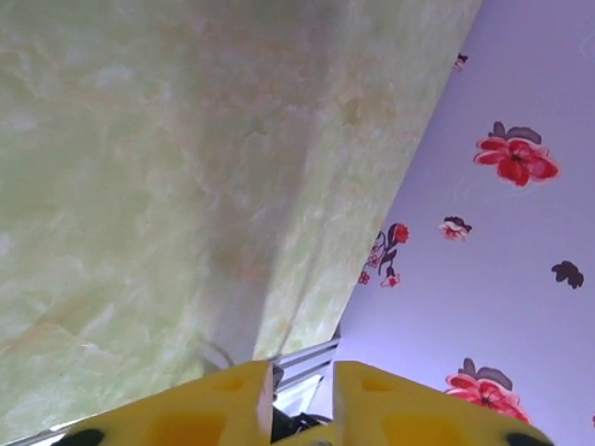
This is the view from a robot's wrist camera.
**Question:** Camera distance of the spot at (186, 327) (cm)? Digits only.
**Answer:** 36.5

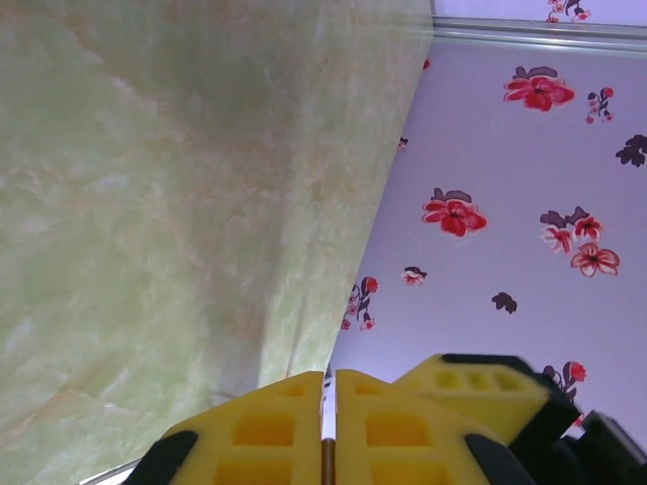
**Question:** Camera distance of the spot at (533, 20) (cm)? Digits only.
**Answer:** 72.0

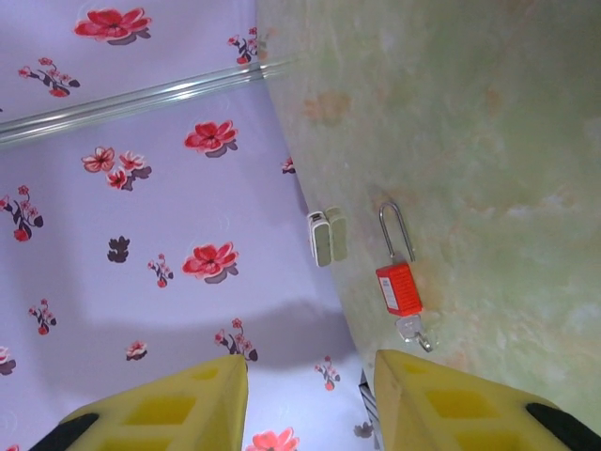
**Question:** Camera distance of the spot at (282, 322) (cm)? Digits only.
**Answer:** 77.9

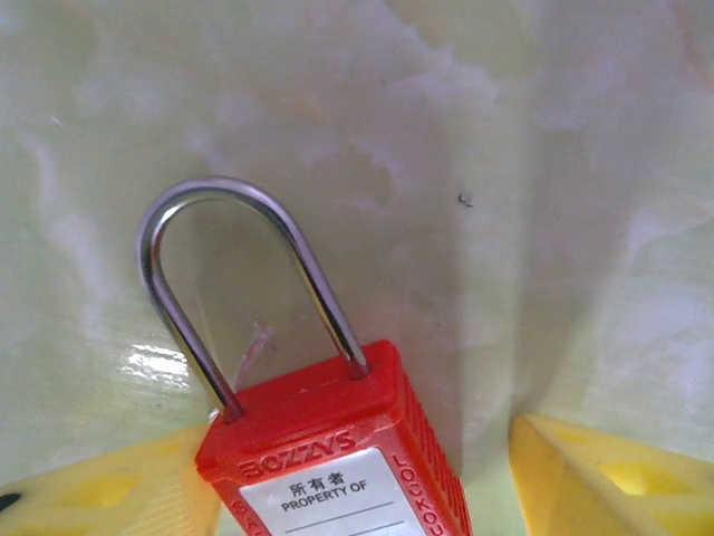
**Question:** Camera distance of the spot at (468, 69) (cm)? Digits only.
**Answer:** 7.0

